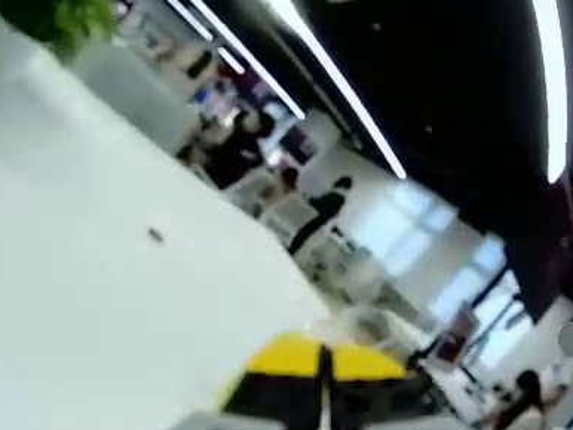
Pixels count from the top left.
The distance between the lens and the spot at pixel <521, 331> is 307.0 centimeters.
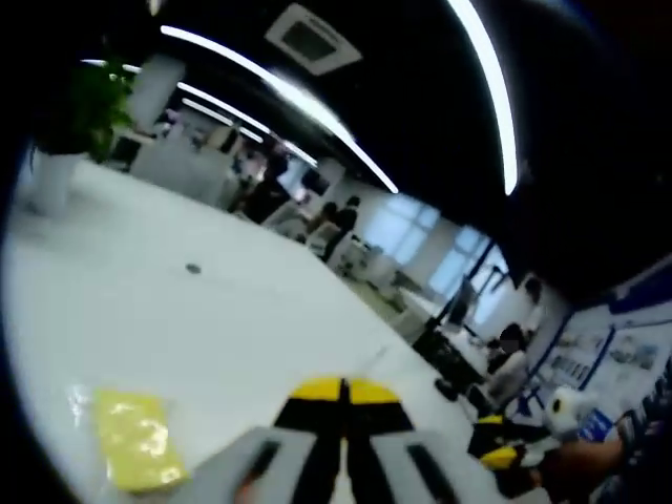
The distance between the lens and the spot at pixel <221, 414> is 17.8 centimeters.
